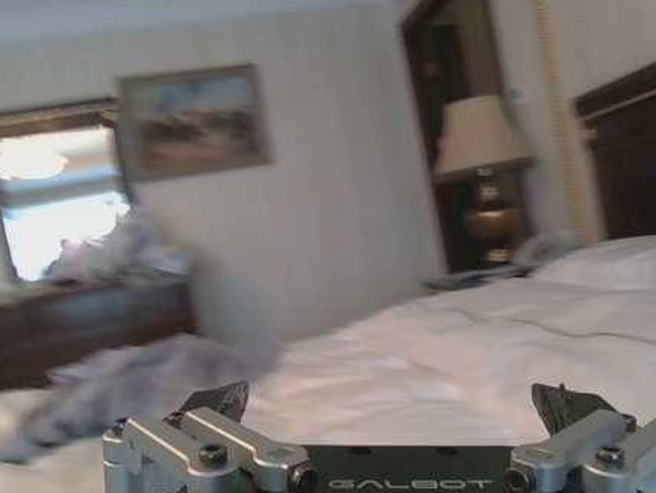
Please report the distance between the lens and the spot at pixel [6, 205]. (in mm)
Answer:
3349 mm
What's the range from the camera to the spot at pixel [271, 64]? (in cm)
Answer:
368.1 cm
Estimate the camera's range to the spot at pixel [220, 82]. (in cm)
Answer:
361.7 cm
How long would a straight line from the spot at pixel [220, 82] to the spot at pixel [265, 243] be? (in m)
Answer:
1.002 m
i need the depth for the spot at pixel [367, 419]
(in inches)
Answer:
32.3 in
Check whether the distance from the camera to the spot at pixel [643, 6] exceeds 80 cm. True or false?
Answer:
True
